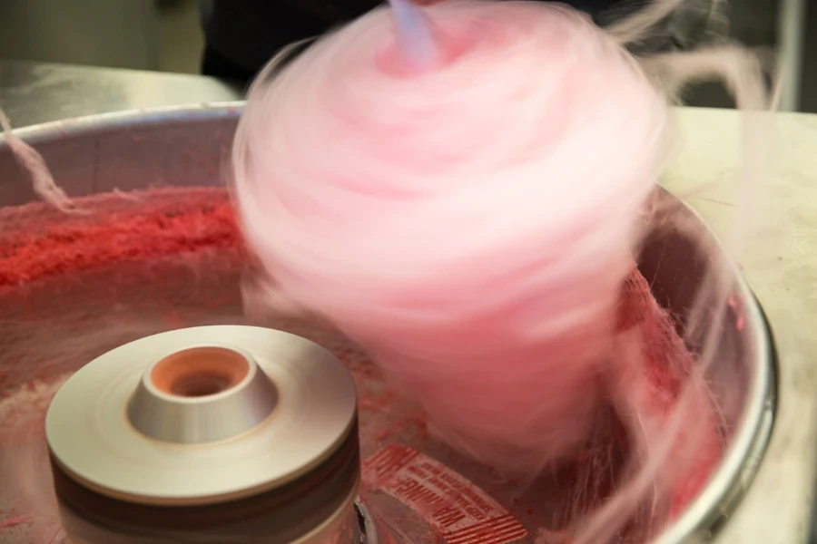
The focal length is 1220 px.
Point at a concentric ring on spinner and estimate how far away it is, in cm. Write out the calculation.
Position in the image: (198, 456)
Edge pixels: (48, 440), (353, 399)
Apparent size = sqrt((353 - 48)^2 + (440 - 399)^2) = 308 px
True size: about 14.8 cm
Distance = focal length * true size / apparent size = 1220 * 14.8 / 308 = 58.6 cm
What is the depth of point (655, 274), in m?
0.68
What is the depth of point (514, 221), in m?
0.57
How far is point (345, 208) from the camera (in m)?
0.60
